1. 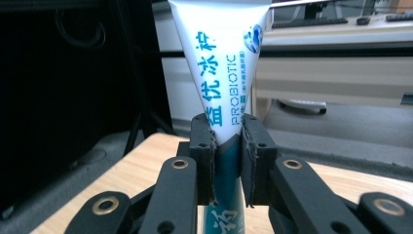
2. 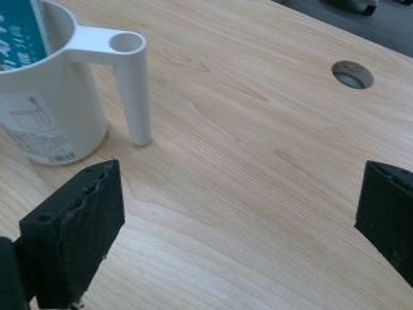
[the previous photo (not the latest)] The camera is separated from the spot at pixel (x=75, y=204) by 0.4 meters.
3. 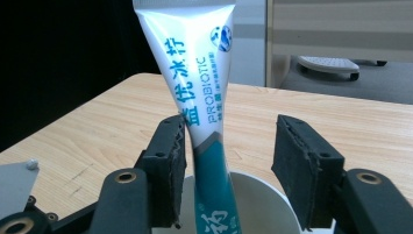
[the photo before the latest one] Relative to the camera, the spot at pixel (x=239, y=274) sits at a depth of 0.2 meters.
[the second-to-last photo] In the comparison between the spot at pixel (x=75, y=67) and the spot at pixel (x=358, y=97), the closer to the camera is the spot at pixel (x=75, y=67).
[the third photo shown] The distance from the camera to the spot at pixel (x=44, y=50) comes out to 1.2 meters.
